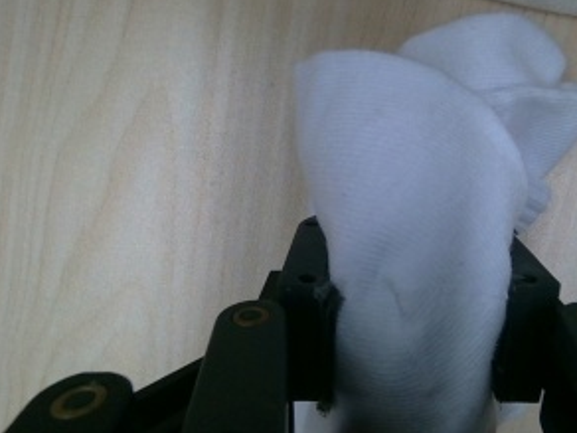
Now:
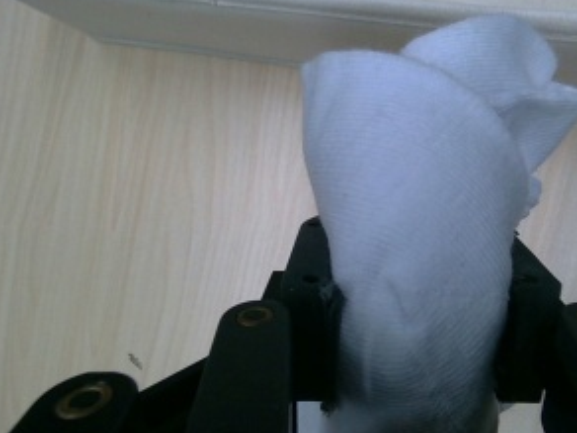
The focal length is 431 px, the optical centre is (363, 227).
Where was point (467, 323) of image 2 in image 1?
moved
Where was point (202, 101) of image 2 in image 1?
out of view
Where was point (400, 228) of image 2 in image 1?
moved
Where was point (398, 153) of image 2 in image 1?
moved
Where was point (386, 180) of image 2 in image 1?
moved
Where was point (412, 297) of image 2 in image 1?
moved
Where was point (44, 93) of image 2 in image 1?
out of view
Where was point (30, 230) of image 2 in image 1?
out of view
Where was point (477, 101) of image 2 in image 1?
moved
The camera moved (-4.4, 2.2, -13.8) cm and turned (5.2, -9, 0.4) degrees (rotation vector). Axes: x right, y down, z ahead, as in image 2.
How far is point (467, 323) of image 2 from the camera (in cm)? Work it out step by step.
Match in image 1: it moved, so can't triangulate
Estimated depth ≈ 7.8 cm
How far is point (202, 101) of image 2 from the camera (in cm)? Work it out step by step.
Match in image 1: out of view, so can't triangulate
Estimated depth ≈ 30.4 cm
